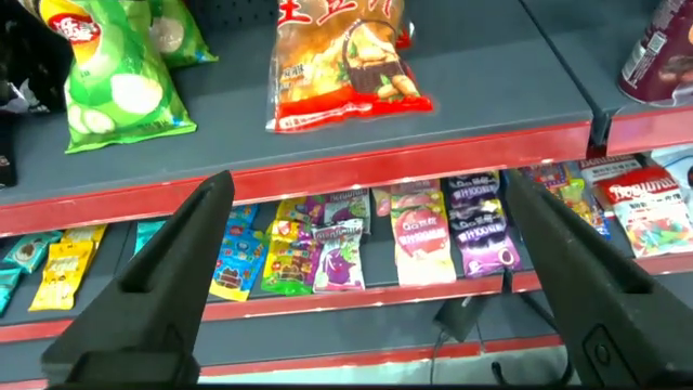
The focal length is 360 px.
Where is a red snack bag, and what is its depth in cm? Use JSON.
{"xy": [340, 74], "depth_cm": 37.1}
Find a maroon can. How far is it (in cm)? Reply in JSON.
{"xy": [655, 80], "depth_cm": 33.0}
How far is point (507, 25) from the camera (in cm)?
45.4
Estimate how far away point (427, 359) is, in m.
1.02
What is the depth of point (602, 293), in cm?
8.0
